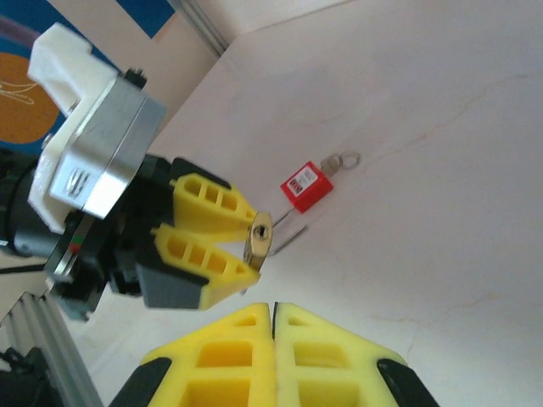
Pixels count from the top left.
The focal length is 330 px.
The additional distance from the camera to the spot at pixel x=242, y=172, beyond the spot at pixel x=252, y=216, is 26 centimetres.
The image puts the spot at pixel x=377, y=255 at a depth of 28 centimetres.
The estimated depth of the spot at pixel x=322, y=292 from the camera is 29 centimetres.
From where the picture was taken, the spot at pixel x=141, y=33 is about 75 centimetres away.
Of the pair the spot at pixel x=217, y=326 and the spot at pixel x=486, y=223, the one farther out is the spot at pixel x=486, y=223.
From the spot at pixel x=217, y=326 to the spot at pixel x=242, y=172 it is 40 centimetres.
